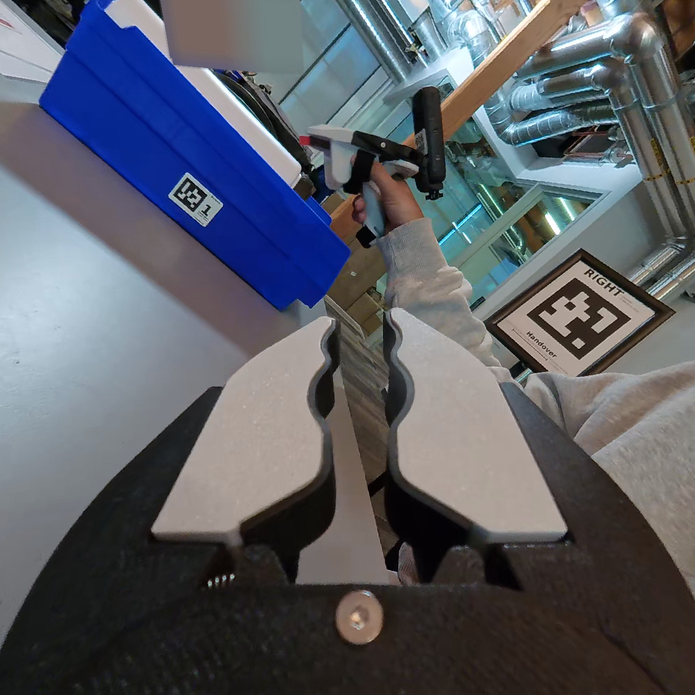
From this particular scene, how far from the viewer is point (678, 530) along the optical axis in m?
0.26

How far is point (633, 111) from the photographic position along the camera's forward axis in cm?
230.4

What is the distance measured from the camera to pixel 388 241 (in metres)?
0.49

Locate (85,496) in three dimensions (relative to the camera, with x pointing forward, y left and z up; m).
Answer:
(0.140, 0.088, -0.050)

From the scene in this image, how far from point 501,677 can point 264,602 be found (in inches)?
1.15

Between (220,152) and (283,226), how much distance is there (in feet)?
0.27

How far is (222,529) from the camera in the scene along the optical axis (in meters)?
0.07

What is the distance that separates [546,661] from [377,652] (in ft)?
0.06

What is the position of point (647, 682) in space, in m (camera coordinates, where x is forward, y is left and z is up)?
(0.043, -0.034, -0.037)

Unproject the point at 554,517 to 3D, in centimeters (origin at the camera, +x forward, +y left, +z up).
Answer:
(6.4, -3.4, -2.8)

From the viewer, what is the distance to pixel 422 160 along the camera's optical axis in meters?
0.49

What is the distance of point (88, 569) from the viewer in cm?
6.1

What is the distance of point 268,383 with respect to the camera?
0.314 feet

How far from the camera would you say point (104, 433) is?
0.537 ft

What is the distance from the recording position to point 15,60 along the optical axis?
36.9 cm

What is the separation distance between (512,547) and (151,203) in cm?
41.4
